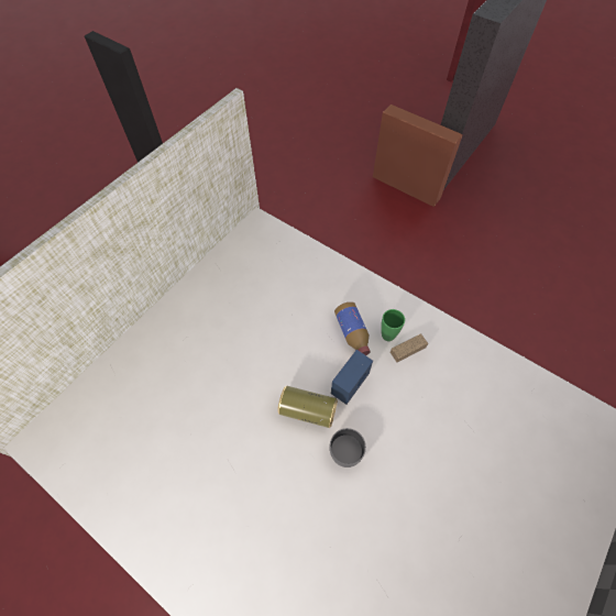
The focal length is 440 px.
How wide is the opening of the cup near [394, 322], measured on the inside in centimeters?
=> 4.8 centimetres
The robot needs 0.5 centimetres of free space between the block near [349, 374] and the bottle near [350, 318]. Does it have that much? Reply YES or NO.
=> YES
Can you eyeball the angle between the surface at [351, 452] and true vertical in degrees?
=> 90 deg
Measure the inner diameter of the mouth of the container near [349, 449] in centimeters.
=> 7.2 centimetres
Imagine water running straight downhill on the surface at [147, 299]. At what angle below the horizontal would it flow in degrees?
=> 90 deg
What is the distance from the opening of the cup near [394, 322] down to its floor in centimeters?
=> 8.0 centimetres
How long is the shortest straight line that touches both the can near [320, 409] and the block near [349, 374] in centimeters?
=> 1.3 centimetres
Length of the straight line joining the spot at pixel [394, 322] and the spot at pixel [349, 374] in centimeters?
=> 20.0 centimetres
